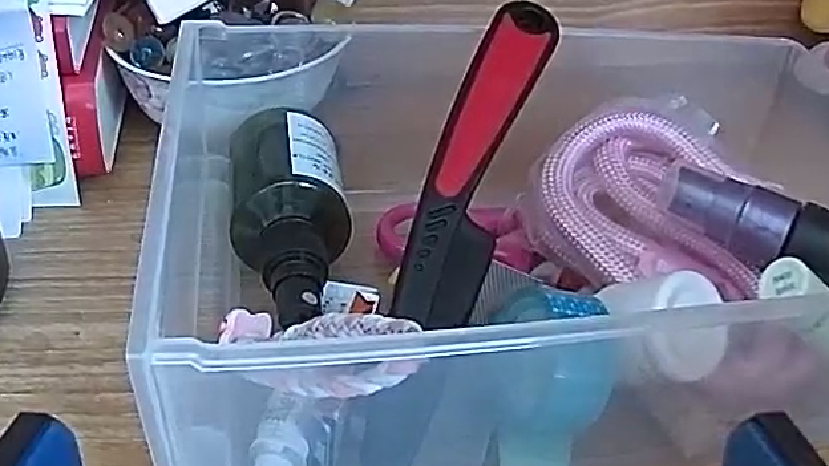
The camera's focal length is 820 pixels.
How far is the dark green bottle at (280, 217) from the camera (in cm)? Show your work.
Real size ≈ 3.9 cm
Endpoints: (230, 228), (347, 204)
Apparent size = sqrt((347 - 230)^2 + (228 - 204)^2) = 119 px
Depth = focal length * real size / apparent size = 820 * 3.9 / 119 = 26.9 cm
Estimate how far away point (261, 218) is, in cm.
26.0
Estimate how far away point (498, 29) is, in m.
0.28
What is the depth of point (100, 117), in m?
0.31
